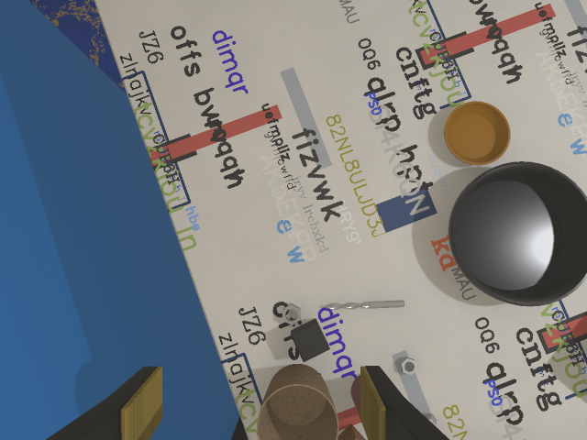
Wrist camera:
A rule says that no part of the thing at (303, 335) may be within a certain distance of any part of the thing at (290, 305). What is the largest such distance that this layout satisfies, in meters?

0.004 m

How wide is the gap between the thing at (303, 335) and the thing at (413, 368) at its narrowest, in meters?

0.066 m

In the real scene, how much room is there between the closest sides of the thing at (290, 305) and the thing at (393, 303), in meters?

0.023 m

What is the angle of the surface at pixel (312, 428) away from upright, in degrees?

4 deg

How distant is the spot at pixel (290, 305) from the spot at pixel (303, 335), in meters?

0.030 m

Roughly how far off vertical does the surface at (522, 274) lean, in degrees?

90 deg

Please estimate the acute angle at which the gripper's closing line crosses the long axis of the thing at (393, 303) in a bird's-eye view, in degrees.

2 deg

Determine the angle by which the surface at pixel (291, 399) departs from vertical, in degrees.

90 deg

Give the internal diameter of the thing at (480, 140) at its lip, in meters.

0.056 m

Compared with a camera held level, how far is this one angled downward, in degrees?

84 deg

